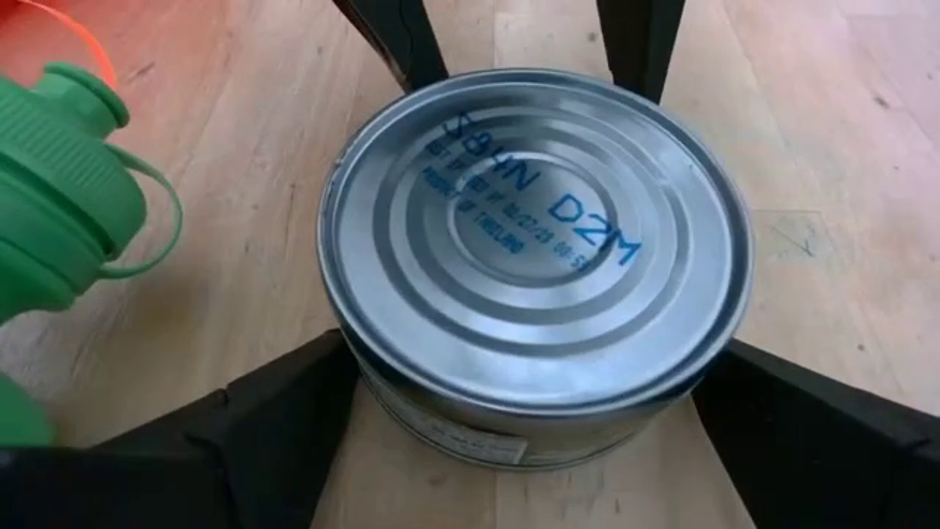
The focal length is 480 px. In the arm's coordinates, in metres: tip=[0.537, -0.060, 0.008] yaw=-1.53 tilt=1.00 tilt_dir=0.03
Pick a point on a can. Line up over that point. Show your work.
Can: at (536, 252)
Going straight down, the gripper lands at: (519, 346)
Error right in the picture ≈ -0.001 m
Error up in the picture ≈ -0.001 m
Picture right, in the arm's axes = (cos(yaw), sin(yaw)) = (cos(-1.53), sin(-1.53)) = (0.041, -0.999)
Picture up, in the arm's axes = (-sin(yaw), cos(yaw)) = (0.999, 0.041)
Move = error right × picture right + error up × picture up = -0.001 × (0.041, -0.999) + (-0.001) × (0.999, 0.041) = (-0.001, 0.001) m
Target = tip + move = (0.537, -0.060) + (-0.001, 0.001) = (0.536, -0.059) m
Length of the move = √((-0.001)² + 0.001²) = 0.001 m
Already lined up (within 0.02 m)? 0.001 < 0.02, so yes
